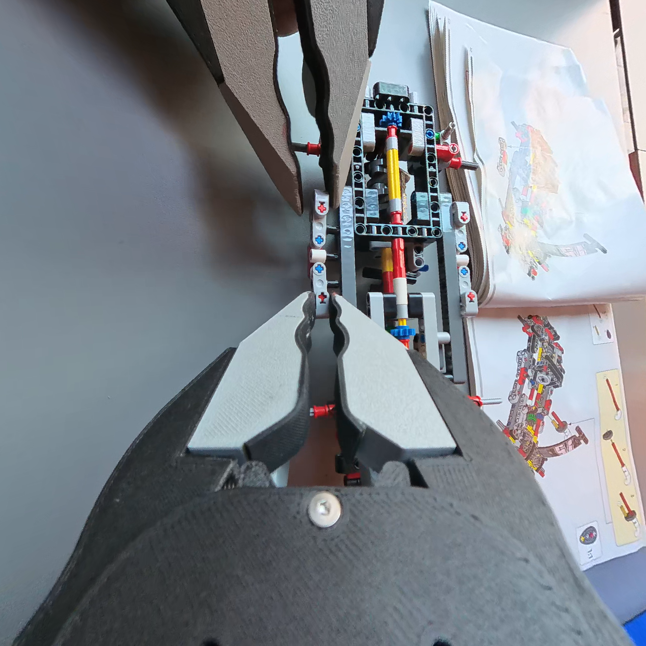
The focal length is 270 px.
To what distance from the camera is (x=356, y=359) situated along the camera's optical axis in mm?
91

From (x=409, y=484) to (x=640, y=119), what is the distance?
0.543 m

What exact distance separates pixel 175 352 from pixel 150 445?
11.6cm

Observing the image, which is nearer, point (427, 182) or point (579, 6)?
point (427, 182)

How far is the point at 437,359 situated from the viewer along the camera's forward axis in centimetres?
15.6

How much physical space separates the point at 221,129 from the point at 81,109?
0.078 metres

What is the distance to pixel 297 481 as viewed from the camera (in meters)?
0.184

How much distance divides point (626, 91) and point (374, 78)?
1.164 feet

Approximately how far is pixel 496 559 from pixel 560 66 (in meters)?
0.453

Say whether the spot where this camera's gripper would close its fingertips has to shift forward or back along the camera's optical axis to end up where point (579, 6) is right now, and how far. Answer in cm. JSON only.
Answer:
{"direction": "forward", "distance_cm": 15.7}

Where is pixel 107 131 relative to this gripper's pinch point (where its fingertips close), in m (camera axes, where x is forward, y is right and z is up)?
(0.012, -0.131, 0.103)

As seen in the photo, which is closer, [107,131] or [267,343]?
[267,343]

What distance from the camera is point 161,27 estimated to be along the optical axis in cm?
17.8

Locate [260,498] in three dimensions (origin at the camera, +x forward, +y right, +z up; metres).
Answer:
(0.051, -0.012, -0.033)

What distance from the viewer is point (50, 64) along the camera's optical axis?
15.9 cm

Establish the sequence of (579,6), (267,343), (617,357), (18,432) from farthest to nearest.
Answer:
(579,6), (617,357), (18,432), (267,343)

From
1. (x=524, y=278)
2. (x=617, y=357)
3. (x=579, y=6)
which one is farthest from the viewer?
(x=579, y=6)

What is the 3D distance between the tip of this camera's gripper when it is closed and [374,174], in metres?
0.090

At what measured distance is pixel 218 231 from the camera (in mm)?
180

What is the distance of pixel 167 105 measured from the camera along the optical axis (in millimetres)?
176

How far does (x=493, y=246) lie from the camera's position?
21.6 centimetres

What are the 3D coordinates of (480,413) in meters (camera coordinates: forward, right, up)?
(0.073, 0.043, -0.024)

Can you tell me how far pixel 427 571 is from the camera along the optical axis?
0.043 metres

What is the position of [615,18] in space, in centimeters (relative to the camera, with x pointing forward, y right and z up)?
(34.0, 36.7, 38.2)

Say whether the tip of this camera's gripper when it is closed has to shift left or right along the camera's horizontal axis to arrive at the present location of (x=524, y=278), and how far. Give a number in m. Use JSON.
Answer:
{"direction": "right", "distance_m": 0.165}

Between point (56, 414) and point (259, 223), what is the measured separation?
16.2 cm
